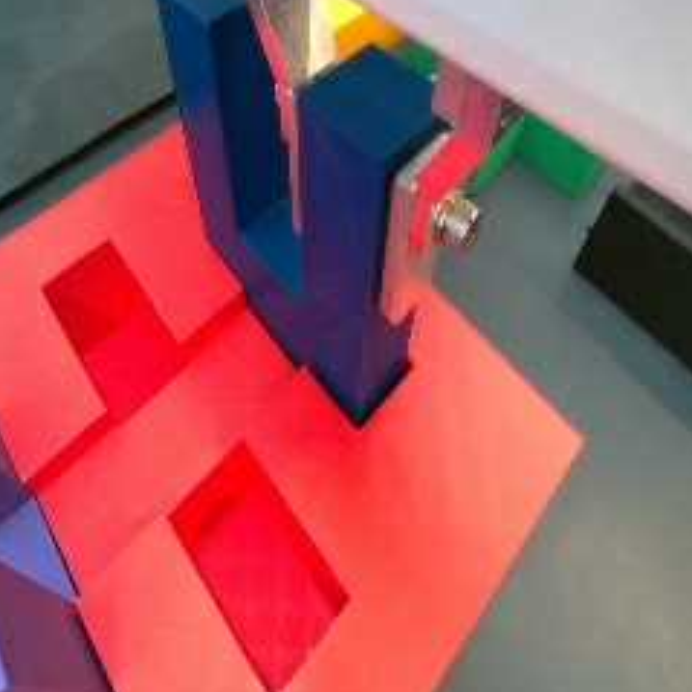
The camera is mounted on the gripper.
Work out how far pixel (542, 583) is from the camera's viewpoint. 20.8 centimetres
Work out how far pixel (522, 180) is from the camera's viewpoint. 32.2 centimetres
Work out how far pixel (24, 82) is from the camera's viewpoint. 28.2 centimetres
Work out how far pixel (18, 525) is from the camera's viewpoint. 16.2 centimetres
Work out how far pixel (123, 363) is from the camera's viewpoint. 23.2 centimetres
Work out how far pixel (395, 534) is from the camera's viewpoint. 16.1 centimetres
